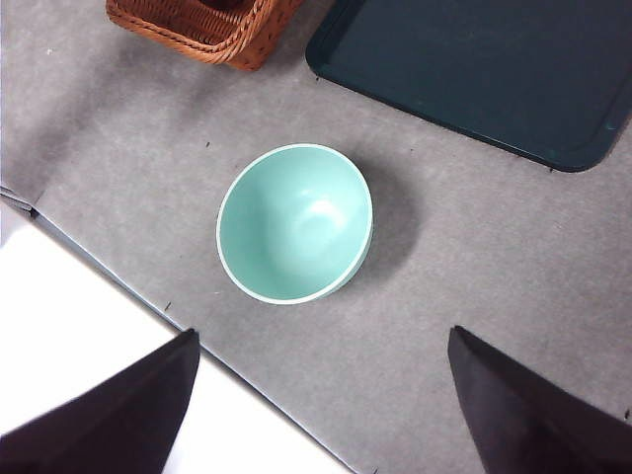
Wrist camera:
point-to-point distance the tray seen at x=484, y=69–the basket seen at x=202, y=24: 0.293 meters.
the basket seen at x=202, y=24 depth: 0.470 meters.
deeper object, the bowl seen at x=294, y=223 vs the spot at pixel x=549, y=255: The bowl seen at x=294, y=223.
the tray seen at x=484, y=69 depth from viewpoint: 0.357 meters.
